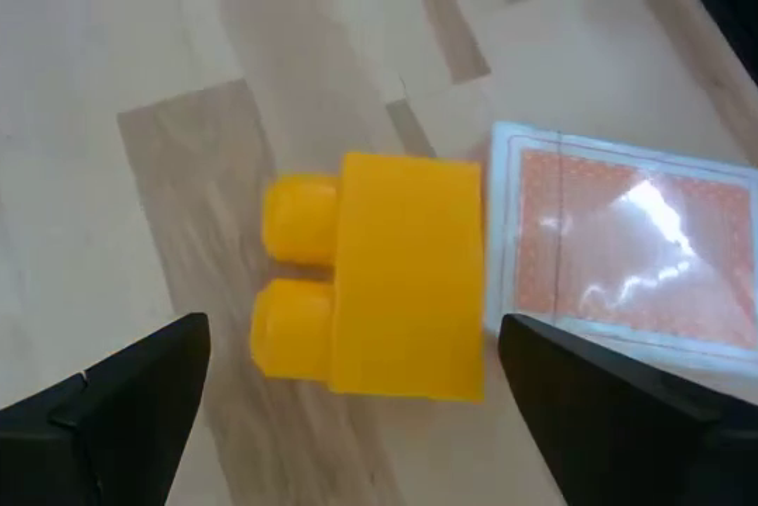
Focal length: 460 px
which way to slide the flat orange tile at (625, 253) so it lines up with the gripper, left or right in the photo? left
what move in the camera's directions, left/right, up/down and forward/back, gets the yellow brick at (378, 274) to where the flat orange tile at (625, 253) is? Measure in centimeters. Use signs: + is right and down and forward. 8.3, -0.6, 2.5
